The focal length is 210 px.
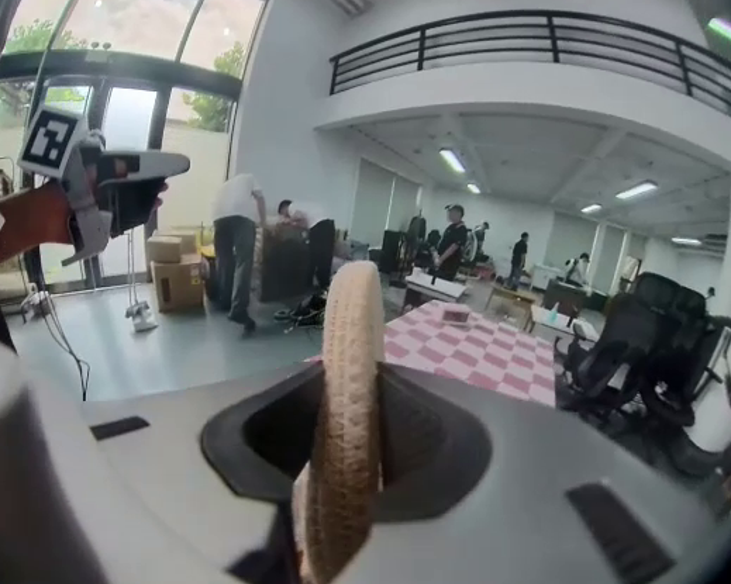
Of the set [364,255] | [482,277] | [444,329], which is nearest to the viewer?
[444,329]

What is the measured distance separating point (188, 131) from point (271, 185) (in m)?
1.353

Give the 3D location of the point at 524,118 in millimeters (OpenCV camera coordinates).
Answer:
(1981, -1974, 1708)

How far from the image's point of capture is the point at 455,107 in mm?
1602

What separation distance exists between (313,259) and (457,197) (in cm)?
502.1

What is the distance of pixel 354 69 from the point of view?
2.152 metres

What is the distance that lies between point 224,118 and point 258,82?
2.282 ft

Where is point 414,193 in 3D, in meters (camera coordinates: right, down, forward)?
(1.593, -3.052, 6.128)

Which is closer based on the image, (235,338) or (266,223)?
(235,338)

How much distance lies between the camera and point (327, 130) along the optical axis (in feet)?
9.393

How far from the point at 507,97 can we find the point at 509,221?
4623 mm

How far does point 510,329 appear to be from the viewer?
32.90 inches

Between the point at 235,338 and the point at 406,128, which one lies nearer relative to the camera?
the point at 235,338

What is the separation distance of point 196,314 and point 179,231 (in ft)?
4.175

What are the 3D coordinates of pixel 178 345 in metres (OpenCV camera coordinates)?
(-1.493, 0.489, 1.354)

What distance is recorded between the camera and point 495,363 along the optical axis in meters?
0.620

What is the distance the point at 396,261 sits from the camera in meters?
5.218

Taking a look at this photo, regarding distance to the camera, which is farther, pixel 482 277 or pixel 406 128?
pixel 482 277

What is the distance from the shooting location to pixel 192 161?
1872 mm

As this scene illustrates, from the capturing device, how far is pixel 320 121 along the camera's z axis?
2.545 m

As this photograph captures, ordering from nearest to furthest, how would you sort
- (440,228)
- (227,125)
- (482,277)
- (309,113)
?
(227,125) < (309,113) < (482,277) < (440,228)

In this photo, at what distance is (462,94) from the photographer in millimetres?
1448

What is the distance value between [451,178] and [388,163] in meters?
2.155
